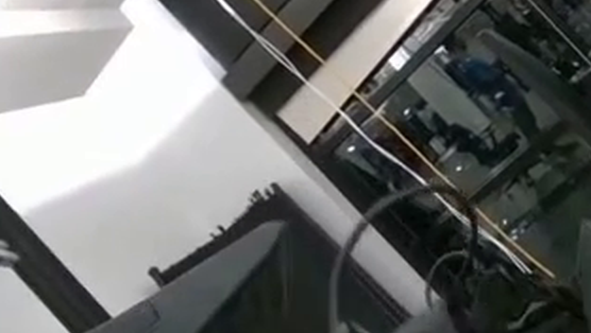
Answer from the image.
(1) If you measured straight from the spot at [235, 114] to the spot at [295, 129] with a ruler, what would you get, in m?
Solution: Looks like 0.370 meters.
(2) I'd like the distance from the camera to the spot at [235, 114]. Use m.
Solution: About 3.723 meters from the camera.
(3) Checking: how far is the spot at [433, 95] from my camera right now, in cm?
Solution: Somewhere near 355.9 centimeters.
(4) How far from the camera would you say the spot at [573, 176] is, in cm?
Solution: I'd estimate 337.9 centimeters.
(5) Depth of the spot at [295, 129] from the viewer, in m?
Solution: I'd say 3.778 meters.
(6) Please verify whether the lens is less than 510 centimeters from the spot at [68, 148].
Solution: yes
